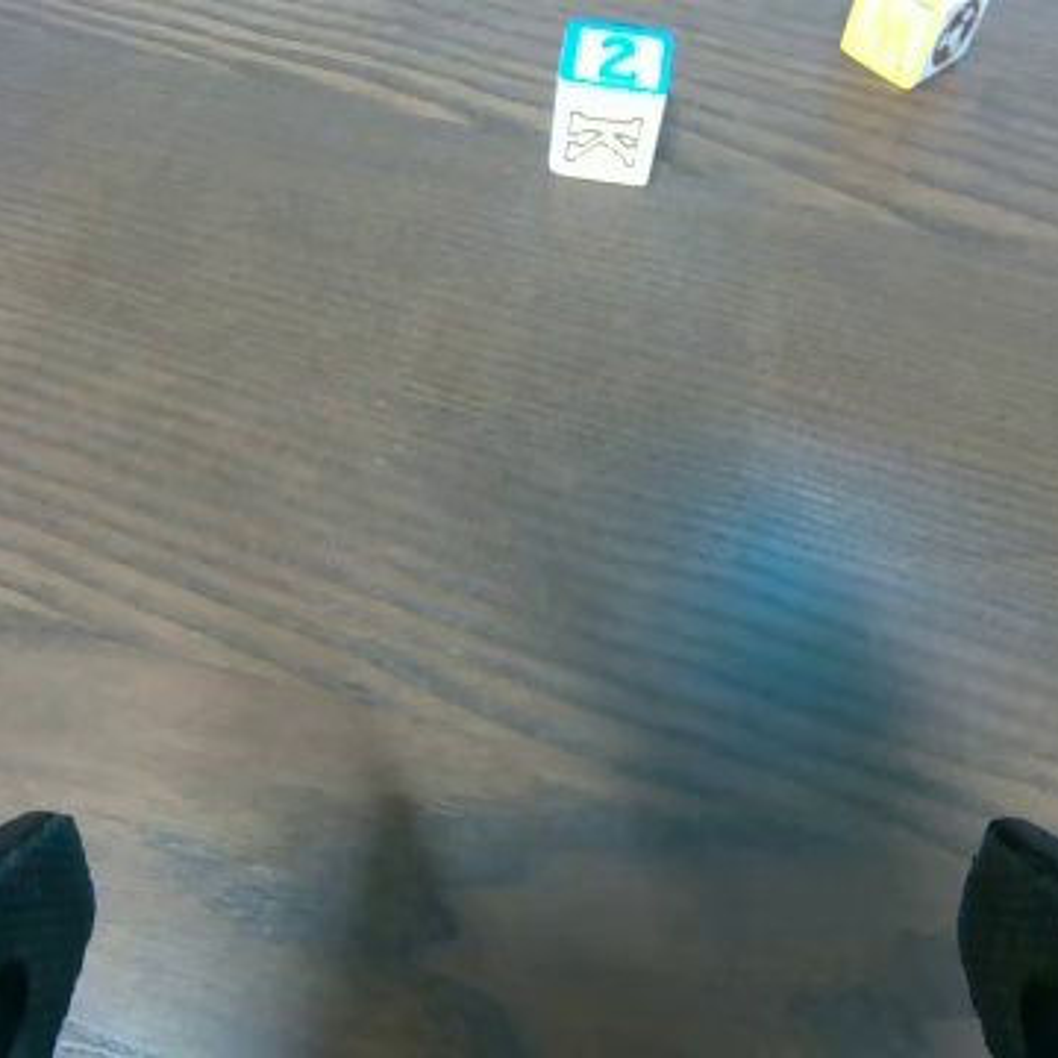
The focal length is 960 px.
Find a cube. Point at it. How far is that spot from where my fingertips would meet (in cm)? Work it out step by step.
Where the fingertips would meet: pixel (510, 868), depth ≈ 9.5 cm
Cube: pixel (886, 45), depth ≈ 30.4 cm
Ahead = object depth - fingertip depth = 30.4 - 9.5 = 20.9 cm
Right of the fingertips ≈ 11.8 cm
Down from the fingertips ≈ -18.9 cm
Straight-line distance = √(ahead² + right² + down²) = √(20.9² + 11.8² + (-18.9)²) = 30.5 cm
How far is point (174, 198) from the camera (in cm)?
26.3
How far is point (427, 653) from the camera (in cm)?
20.0
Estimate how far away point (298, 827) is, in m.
0.18
